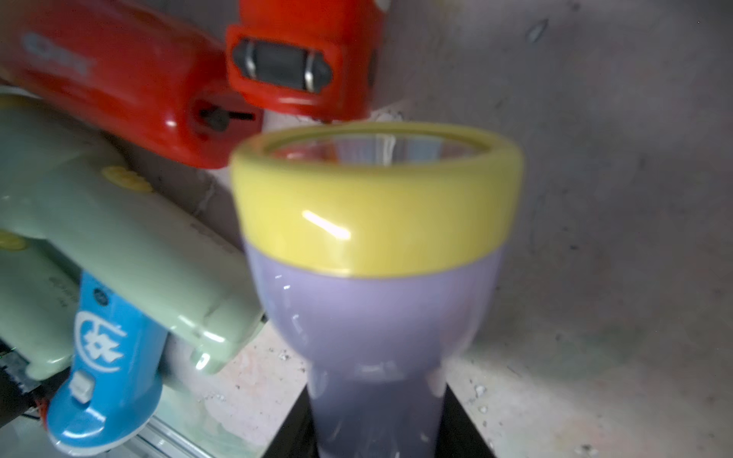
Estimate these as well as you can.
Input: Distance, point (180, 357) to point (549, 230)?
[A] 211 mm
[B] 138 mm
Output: [A]
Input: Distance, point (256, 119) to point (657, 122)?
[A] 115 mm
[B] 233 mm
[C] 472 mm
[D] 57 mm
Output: [A]
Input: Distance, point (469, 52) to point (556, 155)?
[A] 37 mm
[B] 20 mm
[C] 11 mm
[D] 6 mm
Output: [A]
